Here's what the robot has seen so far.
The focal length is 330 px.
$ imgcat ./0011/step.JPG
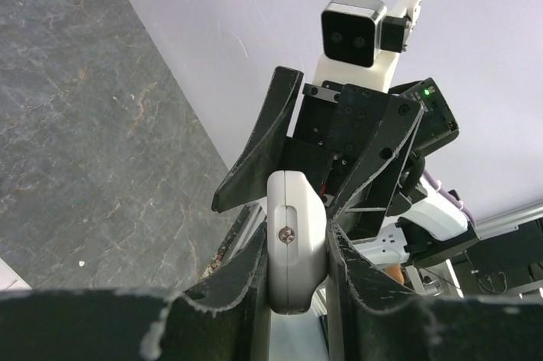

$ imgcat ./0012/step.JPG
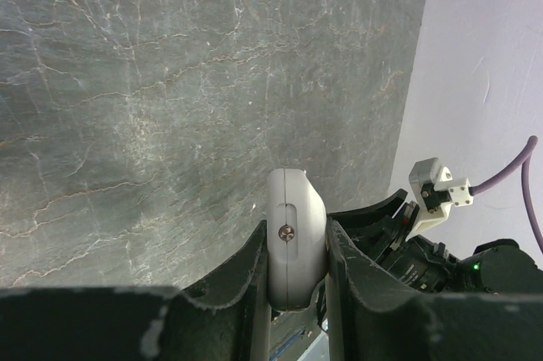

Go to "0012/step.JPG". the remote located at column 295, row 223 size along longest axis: 0.049 m
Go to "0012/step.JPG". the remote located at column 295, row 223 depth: 0.114 m
